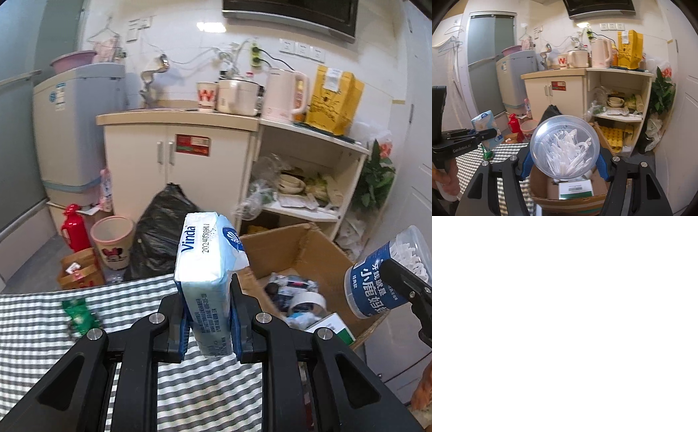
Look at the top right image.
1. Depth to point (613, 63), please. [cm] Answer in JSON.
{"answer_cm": 76.4}
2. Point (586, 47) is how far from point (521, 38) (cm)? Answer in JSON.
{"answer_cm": 125.7}
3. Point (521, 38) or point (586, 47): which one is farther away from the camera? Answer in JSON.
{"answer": "point (521, 38)"}
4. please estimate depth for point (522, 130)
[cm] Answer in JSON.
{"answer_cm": 106.6}
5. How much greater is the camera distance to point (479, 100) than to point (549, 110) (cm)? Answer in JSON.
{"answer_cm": 16.4}
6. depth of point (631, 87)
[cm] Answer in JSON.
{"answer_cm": 85.7}
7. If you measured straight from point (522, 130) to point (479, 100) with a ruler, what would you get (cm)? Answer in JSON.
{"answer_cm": 80.6}
